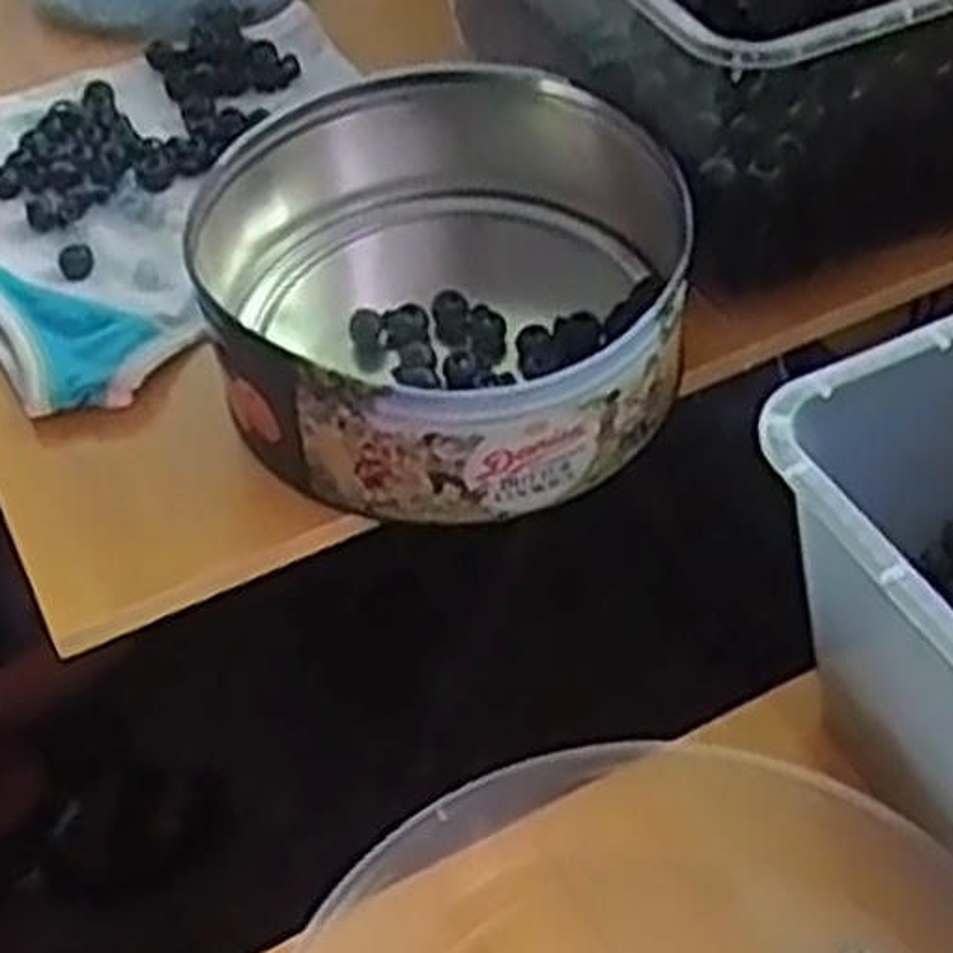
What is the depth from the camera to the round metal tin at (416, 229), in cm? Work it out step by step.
Opposite edges: (187, 273), (689, 273)
Real size across the line of sight ≈ 19.9 cm
Size in the image = 689 - 187 = 502 px
Focal length ≈ 1430 px
Distance = focal length · real size / size in the image = 1430 · 19.9 / 502 = 56.7 cm
